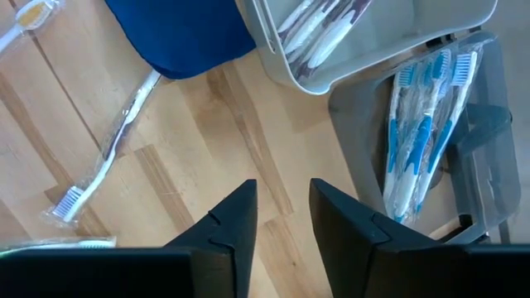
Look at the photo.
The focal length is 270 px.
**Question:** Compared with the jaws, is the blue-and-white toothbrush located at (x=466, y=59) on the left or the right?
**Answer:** Right

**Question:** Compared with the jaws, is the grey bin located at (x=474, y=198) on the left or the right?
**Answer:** Right

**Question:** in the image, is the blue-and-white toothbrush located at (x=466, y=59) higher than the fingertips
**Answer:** Yes

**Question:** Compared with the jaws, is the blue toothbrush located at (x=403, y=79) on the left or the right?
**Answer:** Right

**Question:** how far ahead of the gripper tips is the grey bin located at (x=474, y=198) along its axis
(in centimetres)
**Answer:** About 18.6 centimetres

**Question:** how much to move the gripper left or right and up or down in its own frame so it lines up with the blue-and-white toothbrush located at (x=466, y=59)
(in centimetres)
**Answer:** 17.0 centimetres right; 4.5 centimetres up

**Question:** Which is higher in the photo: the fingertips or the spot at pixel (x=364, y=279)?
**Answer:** The fingertips

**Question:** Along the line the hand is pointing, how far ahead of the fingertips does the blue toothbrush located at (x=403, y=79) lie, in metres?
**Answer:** About 0.200 metres

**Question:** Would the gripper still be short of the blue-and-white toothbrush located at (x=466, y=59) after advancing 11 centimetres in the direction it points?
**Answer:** Yes

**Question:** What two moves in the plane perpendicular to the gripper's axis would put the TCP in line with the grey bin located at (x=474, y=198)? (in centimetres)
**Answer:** 24.5 centimetres right; 11.7 centimetres down

